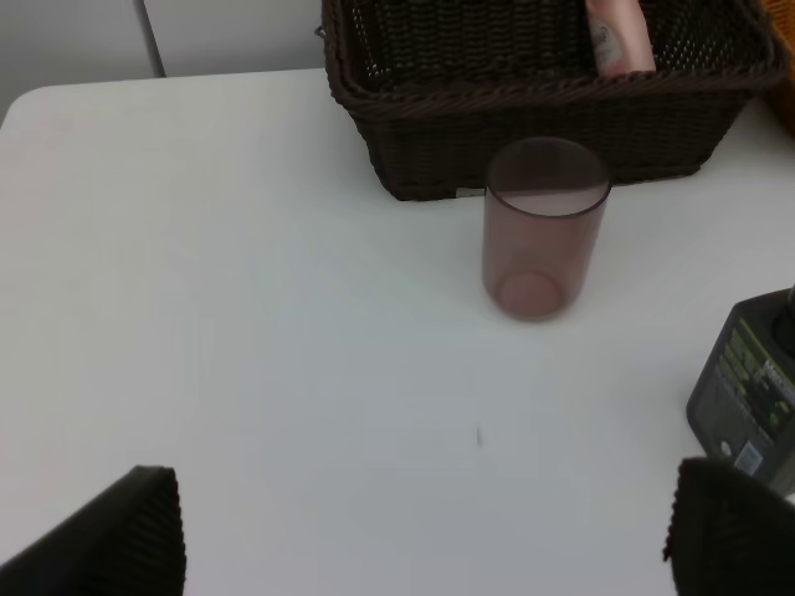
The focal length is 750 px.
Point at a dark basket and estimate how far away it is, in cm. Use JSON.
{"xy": [547, 112], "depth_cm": 48.8}
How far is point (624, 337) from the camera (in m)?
0.472
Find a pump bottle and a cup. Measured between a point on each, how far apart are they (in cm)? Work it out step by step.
Pump bottle: pixel (749, 397), depth ≈ 36.4 cm
Cup: pixel (543, 227), depth ≈ 39.8 cm
Offset across the image ≈ 12.4 cm
Depth offset = 39.8 - 36.4 = 3.4 cm
Straight-line distance = √(offset across the image² + depth offset²) = √(12.4² + 3.4²) = 12.9 cm
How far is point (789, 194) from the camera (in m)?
0.552
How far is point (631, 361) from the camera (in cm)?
46.0
